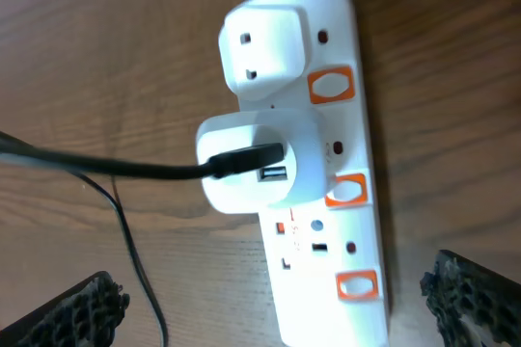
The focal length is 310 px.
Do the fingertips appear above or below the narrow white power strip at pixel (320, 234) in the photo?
The fingertips appear below the narrow white power strip at pixel (320, 234) in the photo.
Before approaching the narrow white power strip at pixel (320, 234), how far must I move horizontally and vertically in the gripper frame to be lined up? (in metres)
Shift 0.032 m right and 0.031 m down.
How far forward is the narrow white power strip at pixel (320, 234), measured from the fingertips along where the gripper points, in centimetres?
Something like 7.0 cm.
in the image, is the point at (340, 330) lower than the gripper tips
Yes.
